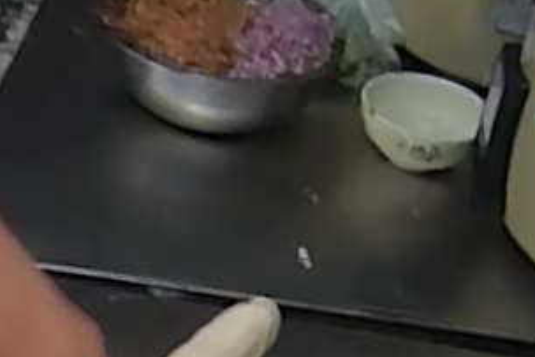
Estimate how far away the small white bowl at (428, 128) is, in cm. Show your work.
Edge pixels: (359, 109), (482, 109)
Real size ≈ 12.0 cm
Size in pixels = 482 − 359 = 123 px
Focal length ≈ 1060 px
Distance from the camera = focal length × real size ÷ size in pixels = 1060 × 12.0 ÷ 123 = 103.4 cm
